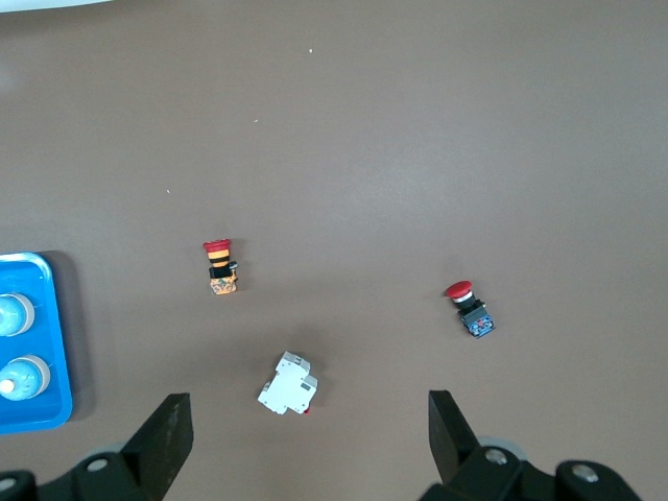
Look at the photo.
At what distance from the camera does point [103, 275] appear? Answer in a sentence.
It's 61.0 cm away.

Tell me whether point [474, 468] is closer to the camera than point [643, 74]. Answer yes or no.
Yes

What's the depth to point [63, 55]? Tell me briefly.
59.0 cm or so.

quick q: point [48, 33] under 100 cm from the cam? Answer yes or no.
Yes

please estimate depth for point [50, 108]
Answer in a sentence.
It's about 59.5 cm away.

